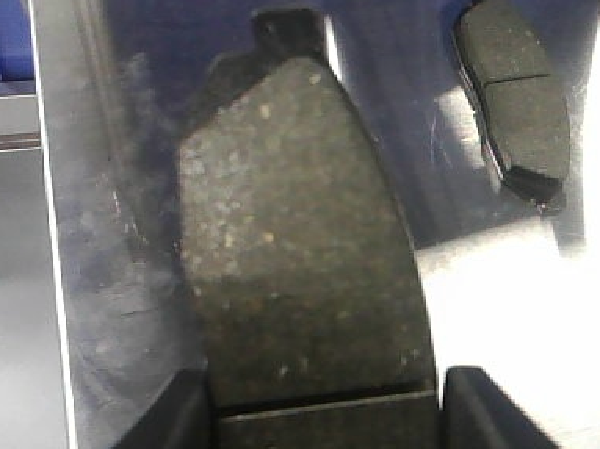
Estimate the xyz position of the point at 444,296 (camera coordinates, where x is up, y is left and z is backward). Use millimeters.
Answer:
(-29, -58, -308)

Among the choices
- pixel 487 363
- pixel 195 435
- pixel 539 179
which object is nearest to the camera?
pixel 195 435

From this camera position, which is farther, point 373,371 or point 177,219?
point 177,219

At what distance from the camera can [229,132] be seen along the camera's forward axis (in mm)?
113

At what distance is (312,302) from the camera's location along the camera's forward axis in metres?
0.11

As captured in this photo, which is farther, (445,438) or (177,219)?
(177,219)

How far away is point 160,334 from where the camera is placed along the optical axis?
299 millimetres

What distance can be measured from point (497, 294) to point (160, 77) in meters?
0.17

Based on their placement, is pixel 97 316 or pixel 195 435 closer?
pixel 195 435

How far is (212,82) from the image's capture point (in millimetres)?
118

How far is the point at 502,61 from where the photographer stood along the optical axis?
0.35 metres

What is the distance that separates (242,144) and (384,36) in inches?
10.66

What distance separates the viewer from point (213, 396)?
11.4 cm

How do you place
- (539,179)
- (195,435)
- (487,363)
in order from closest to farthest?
(195,435) → (487,363) → (539,179)

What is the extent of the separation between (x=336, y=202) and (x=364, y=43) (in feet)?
0.87

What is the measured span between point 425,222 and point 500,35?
105mm

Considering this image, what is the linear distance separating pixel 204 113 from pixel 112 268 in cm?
20.7

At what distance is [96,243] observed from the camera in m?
0.31

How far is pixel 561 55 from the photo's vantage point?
1.207 ft

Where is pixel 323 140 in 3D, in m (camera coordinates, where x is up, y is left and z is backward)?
(0.013, -0.003, -0.115)

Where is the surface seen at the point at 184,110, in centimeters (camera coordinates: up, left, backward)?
(5.0, 5.1, -34.3)

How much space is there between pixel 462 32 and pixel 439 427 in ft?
0.93

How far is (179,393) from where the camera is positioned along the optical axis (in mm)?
106
